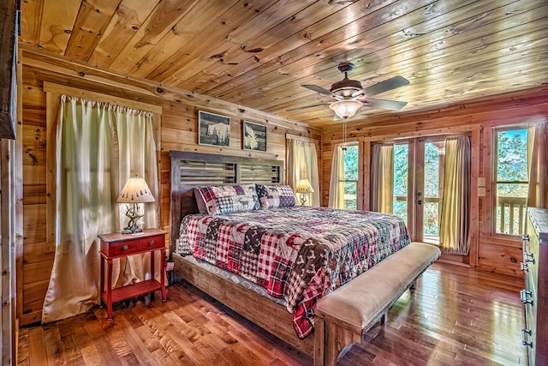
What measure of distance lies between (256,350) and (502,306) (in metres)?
2.51

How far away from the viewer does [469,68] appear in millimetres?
2586

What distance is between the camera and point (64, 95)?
2373mm

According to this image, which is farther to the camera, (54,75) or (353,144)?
(353,144)

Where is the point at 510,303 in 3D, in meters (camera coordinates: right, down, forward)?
(2.43, 1.24, 2.60)

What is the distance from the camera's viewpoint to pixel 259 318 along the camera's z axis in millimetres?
2004

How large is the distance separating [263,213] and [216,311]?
1183 mm

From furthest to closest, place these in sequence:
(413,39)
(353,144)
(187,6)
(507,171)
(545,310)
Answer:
(353,144)
(507,171)
(413,39)
(187,6)
(545,310)

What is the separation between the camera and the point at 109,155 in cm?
263

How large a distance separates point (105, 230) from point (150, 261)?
1.96ft

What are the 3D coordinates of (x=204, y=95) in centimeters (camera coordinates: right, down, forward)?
(-96, -120, 348)

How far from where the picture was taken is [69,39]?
6.89ft

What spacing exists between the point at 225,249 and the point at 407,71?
2.62 m

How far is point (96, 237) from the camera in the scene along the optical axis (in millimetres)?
2521

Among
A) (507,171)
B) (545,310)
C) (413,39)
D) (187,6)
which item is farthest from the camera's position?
(507,171)

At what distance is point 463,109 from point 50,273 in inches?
213

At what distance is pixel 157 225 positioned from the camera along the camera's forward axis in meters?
2.97

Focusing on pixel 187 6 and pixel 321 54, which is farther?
pixel 321 54

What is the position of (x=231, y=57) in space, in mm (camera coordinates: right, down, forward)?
(-401, -1183, 2396)

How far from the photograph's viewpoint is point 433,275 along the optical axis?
11.1 feet

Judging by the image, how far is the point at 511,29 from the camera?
1.92 meters

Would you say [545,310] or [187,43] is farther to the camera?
[187,43]

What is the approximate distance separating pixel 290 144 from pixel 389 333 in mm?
3368
